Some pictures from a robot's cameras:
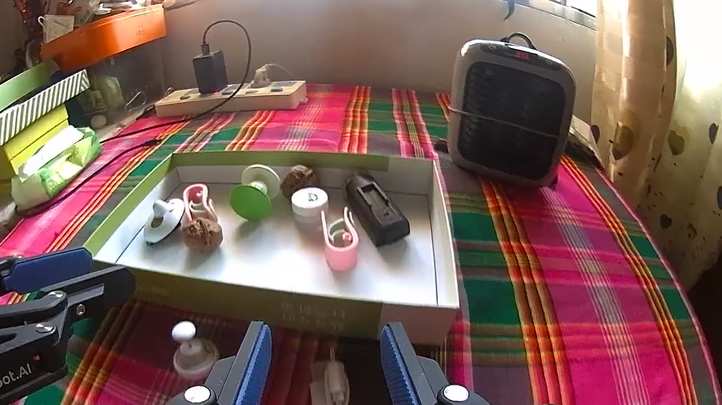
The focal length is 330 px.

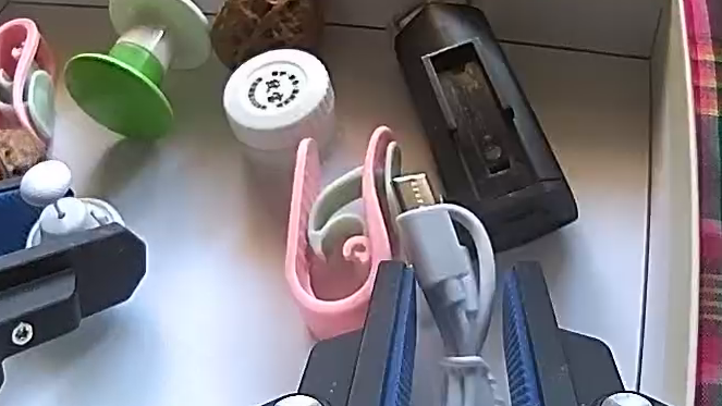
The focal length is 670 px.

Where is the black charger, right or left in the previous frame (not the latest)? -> left
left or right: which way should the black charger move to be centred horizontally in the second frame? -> left
